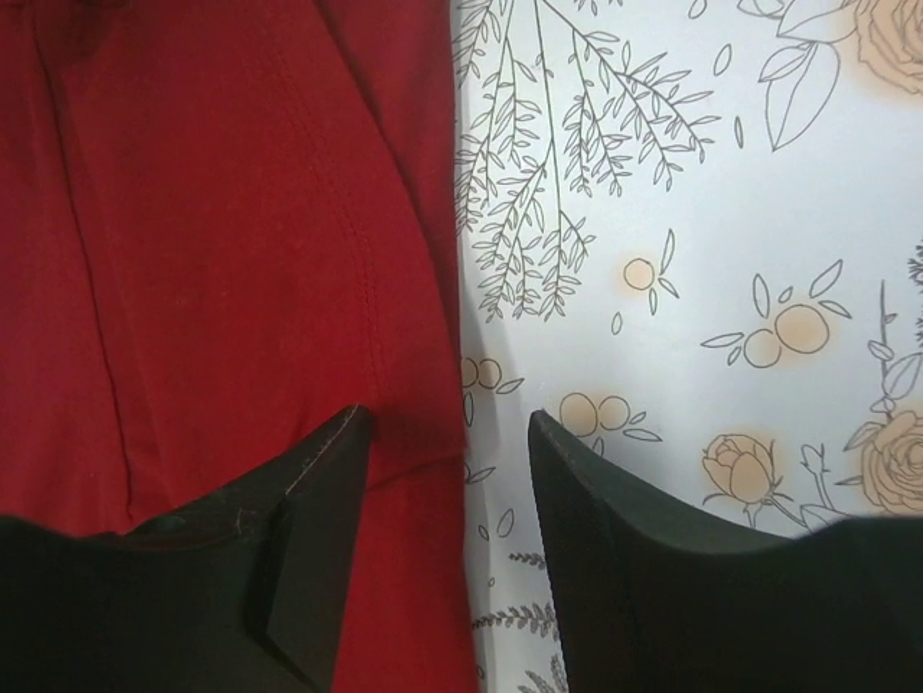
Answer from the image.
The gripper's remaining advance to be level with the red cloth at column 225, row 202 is seven centimetres.
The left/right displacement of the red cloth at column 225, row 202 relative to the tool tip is seven centimetres to the left.
